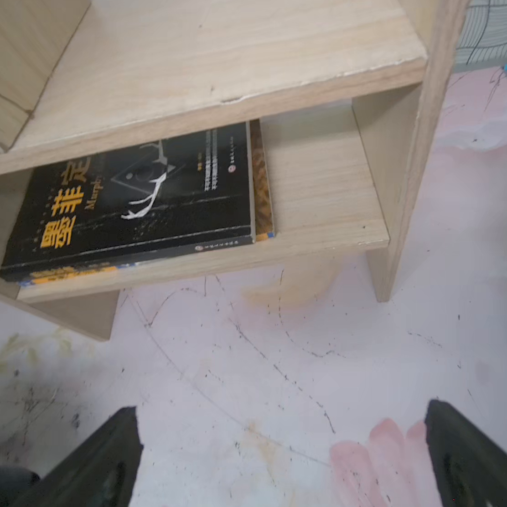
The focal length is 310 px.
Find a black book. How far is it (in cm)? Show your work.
Pixel: (116, 209)
Edges: (14, 227), (252, 182)
Span in the image = √((252 - 14)² + (227 - 182)²) = 242 px
Physical span ≈ 21.4 cm
Distance = focal length · physical span / span in the image = 310 · 21.4 / 242 = 27.4 cm
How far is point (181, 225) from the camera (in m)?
0.24
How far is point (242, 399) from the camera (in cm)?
30.8
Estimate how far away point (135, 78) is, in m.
0.16
